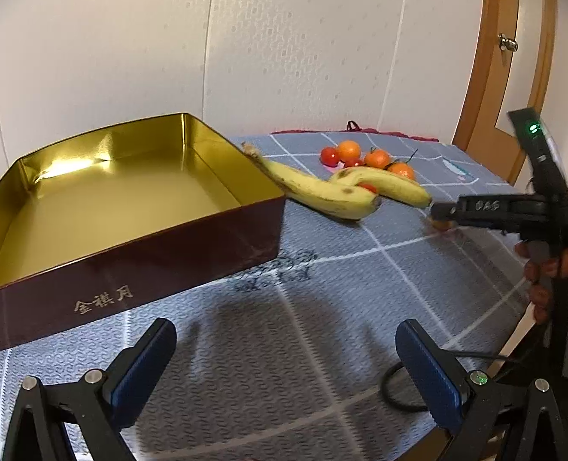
How far is the spot at (352, 35) from me, looking through this camera?
Answer: approx. 407 millimetres
What's the depth of the spot at (378, 252) in this frame?
Answer: approx. 223 millimetres
Check: the spot at (79, 287) nearer than 80 millimetres to camera?
Answer: nope
Give me the range from the camera to the spot at (449, 210).
Answer: approx. 227 millimetres
